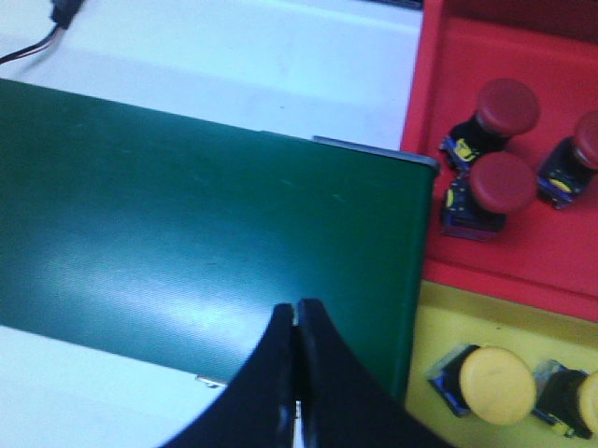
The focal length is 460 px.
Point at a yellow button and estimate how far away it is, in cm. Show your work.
Position in the image: (497, 383)
Edges: (461, 385), (534, 385)
Span in pixels = 534 - 461 = 73 px
True span ≈ 3.7 cm
Distance from the camera = focal length × true span / span in pixels = 460 × 3.7 / 73 = 23.3 cm
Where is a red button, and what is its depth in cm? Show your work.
Position in the image: (501, 179)
Edges: (470, 182), (534, 182)
Span in pixels = 534 - 470 = 64 px
True span ≈ 3.6 cm
Distance from the camera = focal length × true span / span in pixels = 460 × 3.6 / 64 = 25.9 cm
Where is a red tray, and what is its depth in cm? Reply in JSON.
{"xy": [540, 263], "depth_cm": 33.0}
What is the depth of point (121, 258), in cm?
26.4
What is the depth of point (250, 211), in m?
0.272
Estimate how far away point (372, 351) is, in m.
0.249
